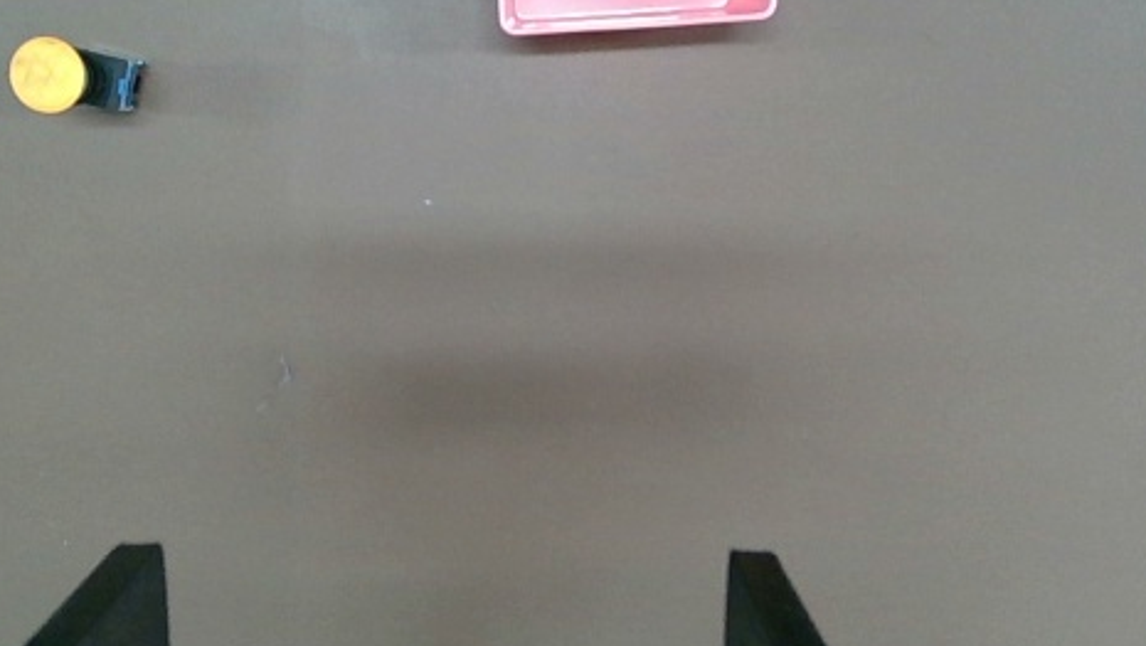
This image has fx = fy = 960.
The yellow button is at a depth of 48 cm.
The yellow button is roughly 4 cm across.
